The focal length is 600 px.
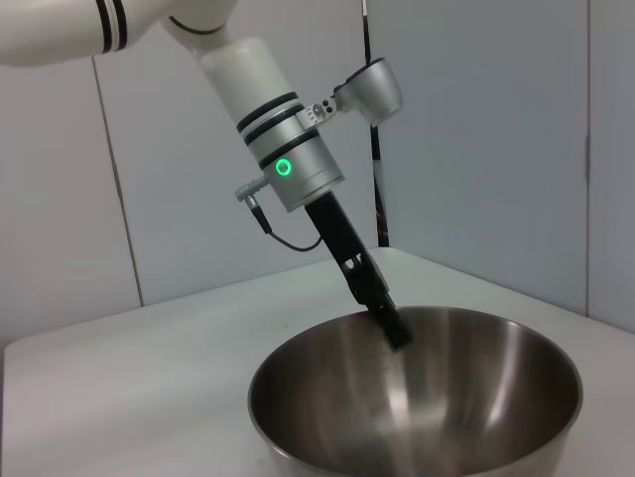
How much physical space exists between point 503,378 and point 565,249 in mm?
265

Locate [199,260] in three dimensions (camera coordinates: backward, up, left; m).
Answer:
(-0.897, -0.031, 0.185)

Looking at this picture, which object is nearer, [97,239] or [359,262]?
[359,262]

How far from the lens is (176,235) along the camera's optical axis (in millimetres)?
872

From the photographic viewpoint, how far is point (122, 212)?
0.83 meters

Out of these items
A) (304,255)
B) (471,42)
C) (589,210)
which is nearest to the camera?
(589,210)

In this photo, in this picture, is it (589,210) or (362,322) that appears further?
(589,210)

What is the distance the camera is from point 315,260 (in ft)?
3.24

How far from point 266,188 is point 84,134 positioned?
0.27 metres

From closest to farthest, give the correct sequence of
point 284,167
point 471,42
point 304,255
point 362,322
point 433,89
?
point 284,167, point 362,322, point 471,42, point 433,89, point 304,255

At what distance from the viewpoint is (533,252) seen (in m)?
0.73

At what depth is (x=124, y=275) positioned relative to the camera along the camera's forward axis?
0.85 m

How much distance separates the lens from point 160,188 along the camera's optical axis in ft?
2.79

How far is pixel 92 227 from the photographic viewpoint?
819mm

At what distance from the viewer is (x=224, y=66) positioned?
1.482 feet

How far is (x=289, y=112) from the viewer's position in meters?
0.46

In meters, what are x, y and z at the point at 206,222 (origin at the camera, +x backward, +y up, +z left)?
(-0.890, 0.026, 0.174)

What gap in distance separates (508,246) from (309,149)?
403mm

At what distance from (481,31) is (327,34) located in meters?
0.28

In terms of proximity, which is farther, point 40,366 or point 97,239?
point 97,239

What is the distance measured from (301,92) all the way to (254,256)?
261mm

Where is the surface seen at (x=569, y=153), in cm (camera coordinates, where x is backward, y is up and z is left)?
(-64.7, 9.2, -26.1)

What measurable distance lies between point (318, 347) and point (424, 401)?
9.9 cm
